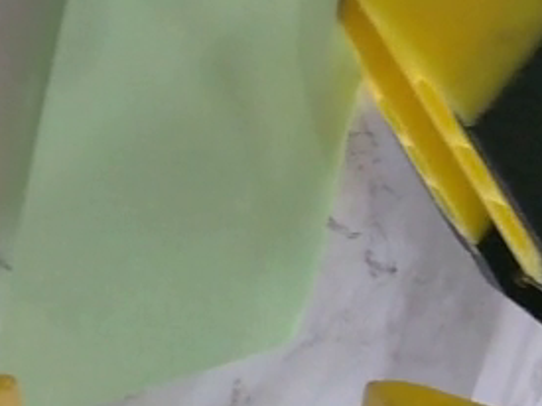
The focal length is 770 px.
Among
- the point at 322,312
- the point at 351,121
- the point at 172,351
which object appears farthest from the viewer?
the point at 322,312

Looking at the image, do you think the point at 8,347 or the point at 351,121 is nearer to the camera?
the point at 8,347

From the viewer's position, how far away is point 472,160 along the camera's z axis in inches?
4.87

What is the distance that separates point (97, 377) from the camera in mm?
146

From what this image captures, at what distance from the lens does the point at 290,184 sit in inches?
6.94

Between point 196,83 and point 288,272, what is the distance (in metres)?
0.071

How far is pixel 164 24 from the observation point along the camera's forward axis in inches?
4.92

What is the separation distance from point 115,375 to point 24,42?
7.3 centimetres

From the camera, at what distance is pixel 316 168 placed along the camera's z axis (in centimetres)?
18.5

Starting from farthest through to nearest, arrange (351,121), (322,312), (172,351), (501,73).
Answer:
(322,312), (351,121), (172,351), (501,73)

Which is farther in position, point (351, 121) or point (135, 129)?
point (351, 121)

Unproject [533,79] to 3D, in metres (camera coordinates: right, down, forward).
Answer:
(0.037, -0.018, 0.114)

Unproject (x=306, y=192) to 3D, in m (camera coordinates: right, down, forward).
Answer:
(0.008, -0.003, 0.185)

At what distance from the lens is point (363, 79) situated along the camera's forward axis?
0.617 ft

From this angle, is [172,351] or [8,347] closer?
[8,347]

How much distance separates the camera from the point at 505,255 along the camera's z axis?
0.574 feet

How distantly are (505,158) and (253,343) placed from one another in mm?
95

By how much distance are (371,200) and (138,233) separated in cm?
9.4

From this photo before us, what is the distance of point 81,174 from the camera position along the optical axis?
12.2cm

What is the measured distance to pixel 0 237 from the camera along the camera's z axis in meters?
0.113

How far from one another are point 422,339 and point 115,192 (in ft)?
0.665

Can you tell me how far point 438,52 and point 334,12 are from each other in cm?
5.1

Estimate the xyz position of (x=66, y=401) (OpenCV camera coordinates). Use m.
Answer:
(-0.038, 0.037, 0.141)
